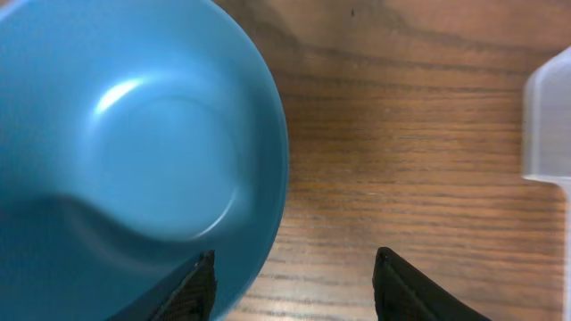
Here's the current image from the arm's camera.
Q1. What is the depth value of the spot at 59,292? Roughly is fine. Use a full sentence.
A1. The depth of the spot at 59,292 is 0.14 m.

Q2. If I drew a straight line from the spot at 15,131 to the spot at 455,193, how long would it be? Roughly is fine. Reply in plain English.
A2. Straight-line distance, the spot at 15,131 to the spot at 455,193: 0.25 m.

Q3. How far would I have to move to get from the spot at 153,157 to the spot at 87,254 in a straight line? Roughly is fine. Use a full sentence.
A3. The vector from the spot at 153,157 to the spot at 87,254 has a length of 0.07 m.

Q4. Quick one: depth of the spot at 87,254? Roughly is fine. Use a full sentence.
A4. The depth of the spot at 87,254 is 0.16 m.

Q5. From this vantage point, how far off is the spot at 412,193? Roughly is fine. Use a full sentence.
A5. The distance between the lens and the spot at 412,193 is 0.17 m.

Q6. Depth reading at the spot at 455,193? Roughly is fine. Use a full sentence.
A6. The spot at 455,193 lies at roughly 0.17 m from the camera.

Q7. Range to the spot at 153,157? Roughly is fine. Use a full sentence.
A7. The z-distance from the camera to the spot at 153,157 is 0.18 m.

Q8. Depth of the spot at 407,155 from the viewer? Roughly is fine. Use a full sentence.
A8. The distance from the camera to the spot at 407,155 is 0.17 m.

